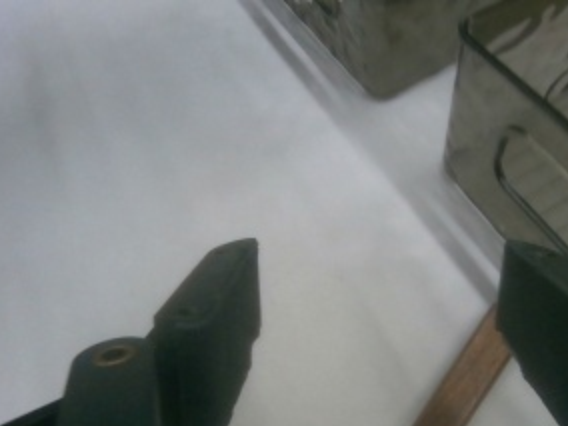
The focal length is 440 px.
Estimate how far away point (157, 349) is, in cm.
6.8
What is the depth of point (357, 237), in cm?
19.8
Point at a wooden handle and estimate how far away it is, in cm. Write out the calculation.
Position in the image: (473, 373)
Edges: (436, 392), (471, 415)
Size in pixels = sqrt((471 - 436)**2 + (415 - 392)**2) = 42 px
Actual size ~ 1.4 cm
Distance from the camera = focal length * actual size / size in pixels = 440 * 1.4 / 42 = 14.7 cm
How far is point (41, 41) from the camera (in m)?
0.287
